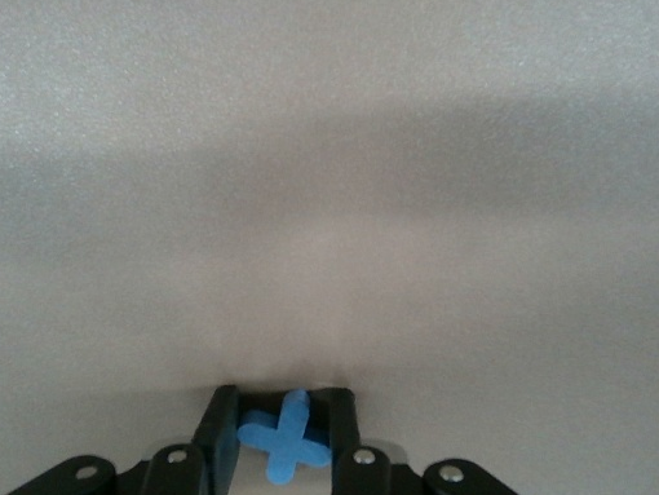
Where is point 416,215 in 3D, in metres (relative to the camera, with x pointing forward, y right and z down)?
(0.142, 0.024, -0.009)

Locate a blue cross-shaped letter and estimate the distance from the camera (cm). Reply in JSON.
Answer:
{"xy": [286, 440], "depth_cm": 14.8}

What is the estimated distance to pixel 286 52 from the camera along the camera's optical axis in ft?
0.430

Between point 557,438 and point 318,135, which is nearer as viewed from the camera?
point 318,135

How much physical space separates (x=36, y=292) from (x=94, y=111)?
5.7 centimetres

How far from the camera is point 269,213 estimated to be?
14.1 centimetres

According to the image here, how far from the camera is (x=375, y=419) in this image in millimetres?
157

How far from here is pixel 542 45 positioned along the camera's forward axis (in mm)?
131

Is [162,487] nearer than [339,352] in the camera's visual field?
Yes

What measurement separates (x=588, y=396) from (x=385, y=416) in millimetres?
63

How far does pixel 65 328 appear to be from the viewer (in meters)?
0.149

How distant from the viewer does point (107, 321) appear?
14.9 centimetres

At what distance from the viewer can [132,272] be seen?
0.145 meters

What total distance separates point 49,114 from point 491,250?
0.423ft

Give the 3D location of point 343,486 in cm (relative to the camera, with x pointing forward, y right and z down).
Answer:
(10.4, 0.3, 5.0)

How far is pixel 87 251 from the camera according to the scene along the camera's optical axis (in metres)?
0.143

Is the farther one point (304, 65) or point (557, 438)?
point (557, 438)

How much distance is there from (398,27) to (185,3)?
5.6 cm
